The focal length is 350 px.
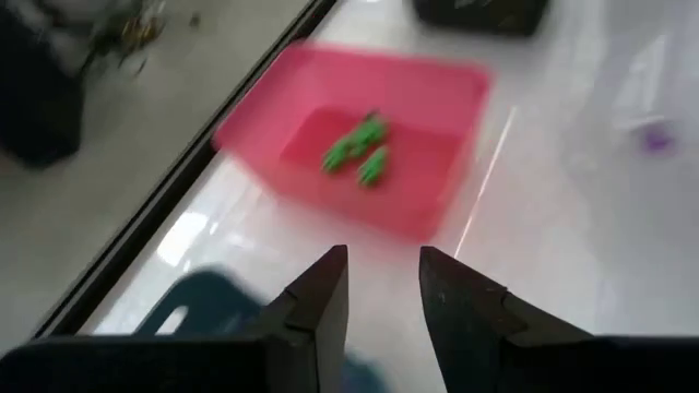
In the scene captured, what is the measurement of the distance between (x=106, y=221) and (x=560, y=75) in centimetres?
177.9

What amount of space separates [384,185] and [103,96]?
8.034 ft

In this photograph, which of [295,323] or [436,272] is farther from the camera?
[436,272]

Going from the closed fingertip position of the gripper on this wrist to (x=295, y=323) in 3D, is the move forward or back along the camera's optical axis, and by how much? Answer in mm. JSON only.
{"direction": "back", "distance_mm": 49}

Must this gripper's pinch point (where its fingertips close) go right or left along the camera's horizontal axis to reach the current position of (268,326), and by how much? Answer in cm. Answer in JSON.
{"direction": "left", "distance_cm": 2.4}

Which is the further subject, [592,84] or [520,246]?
[592,84]

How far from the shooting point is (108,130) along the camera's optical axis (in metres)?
1.908

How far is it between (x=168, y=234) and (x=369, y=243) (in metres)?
0.186

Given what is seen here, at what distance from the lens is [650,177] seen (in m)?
0.248

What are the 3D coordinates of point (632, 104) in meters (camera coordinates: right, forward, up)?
(0.227, 0.283, 0.077)

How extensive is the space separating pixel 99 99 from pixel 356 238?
2.449m

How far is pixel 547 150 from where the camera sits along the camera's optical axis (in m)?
0.279

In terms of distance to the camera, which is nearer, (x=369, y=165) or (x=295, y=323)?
(x=295, y=323)

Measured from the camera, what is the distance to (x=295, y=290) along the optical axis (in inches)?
2.92

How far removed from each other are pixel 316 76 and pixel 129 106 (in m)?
2.099

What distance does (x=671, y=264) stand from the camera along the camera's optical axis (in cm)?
21.6

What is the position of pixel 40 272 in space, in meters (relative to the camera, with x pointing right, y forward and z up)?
(-1.316, 1.477, -0.307)

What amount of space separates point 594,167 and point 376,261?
17.7 centimetres

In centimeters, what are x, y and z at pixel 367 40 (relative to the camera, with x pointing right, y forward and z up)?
(1.7, 40.8, 18.4)

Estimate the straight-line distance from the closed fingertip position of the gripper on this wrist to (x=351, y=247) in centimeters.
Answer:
16.4

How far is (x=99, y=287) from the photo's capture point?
29.5 centimetres

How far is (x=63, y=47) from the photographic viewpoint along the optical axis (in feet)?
8.012

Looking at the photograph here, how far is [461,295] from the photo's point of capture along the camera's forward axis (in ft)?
0.243

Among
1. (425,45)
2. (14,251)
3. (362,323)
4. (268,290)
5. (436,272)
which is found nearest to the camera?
(436,272)

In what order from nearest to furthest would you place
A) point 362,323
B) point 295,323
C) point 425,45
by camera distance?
point 295,323, point 362,323, point 425,45

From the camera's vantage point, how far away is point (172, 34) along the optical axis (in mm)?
2318

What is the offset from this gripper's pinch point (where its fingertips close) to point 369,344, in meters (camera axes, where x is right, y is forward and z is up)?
(0.001, 0.122, -0.076)
